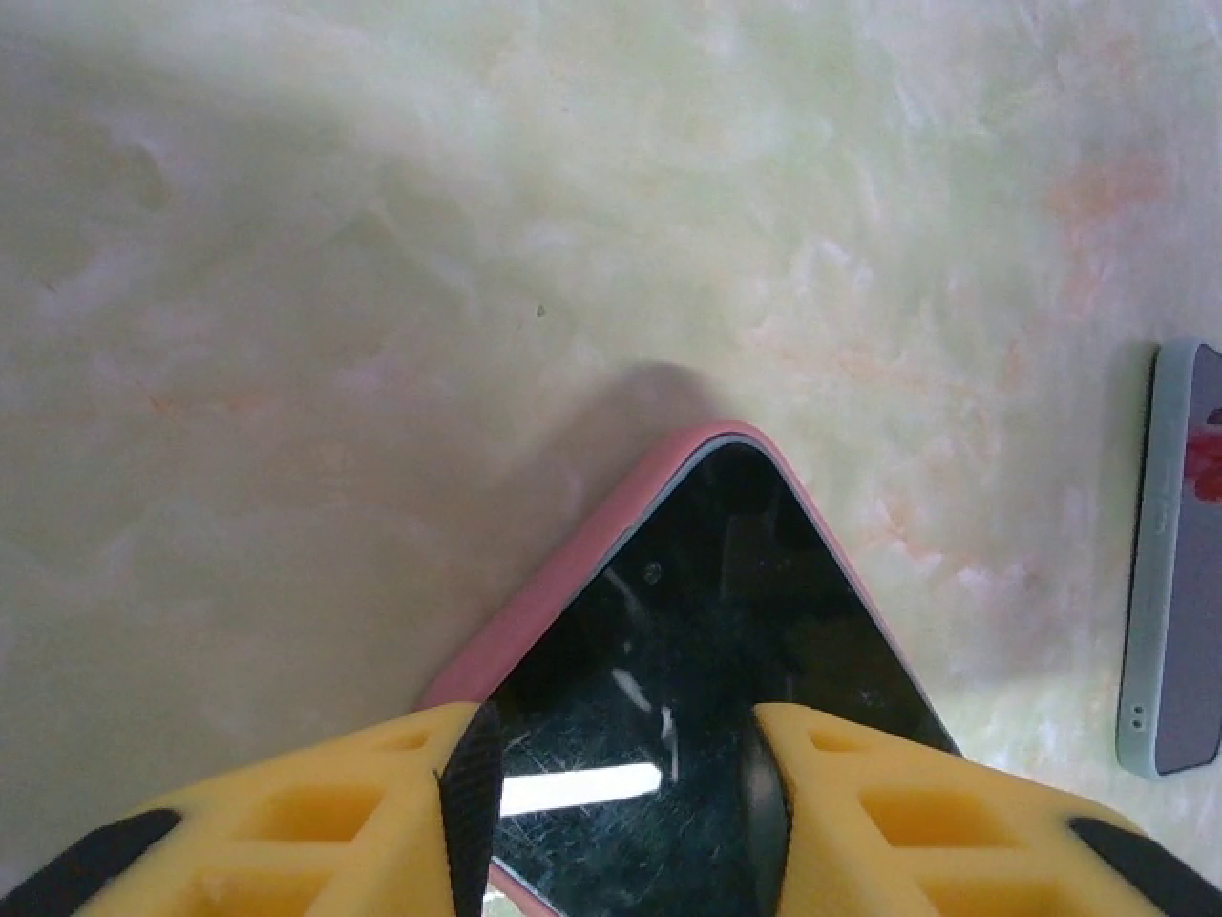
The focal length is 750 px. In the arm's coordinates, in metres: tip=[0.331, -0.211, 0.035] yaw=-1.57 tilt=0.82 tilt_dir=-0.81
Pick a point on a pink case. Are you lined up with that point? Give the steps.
Pink case: pixel (575, 574)
Going straight down, the gripper lands at: (578, 676)
Gap right in the image ~ -0.001 m
Gap up in the image ~ 0.014 m
Image right, in the arm's axes = (cos(yaw), sin(yaw)) = (cos(-1.57), sin(-1.57)) = (0.001, -1.000)
Image up, in the arm's axes = (-sin(yaw), cos(yaw)) = (1.000, 0.001)
Move = gap right * image right + gap up * image up = -0.001 * (0.001, -1.000) + 0.014 * (1.000, 0.001) = (0.014, 0.001) m
Target = tip + move = (0.331, -0.211) + (0.014, 0.001) = (0.345, -0.210) m
Length of the move = sqrt(0.014**2 + 0.001**2) = 0.014 m
Lined up (within 0.02 m)? 0.014 < 0.02, so yes
